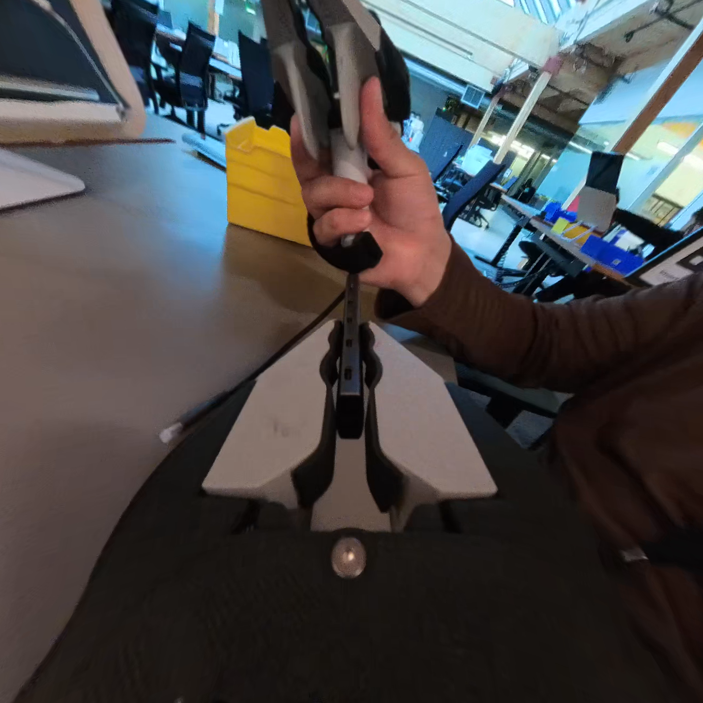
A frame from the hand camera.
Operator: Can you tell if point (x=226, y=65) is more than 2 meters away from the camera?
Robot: yes
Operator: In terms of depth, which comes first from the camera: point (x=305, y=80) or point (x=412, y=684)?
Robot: point (x=412, y=684)
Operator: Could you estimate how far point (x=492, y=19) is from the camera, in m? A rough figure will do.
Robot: 4.87 meters
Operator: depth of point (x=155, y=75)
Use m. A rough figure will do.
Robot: 2.84 meters
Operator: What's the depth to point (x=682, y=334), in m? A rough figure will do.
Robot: 0.30 meters
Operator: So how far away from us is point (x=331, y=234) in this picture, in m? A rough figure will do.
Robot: 0.22 meters
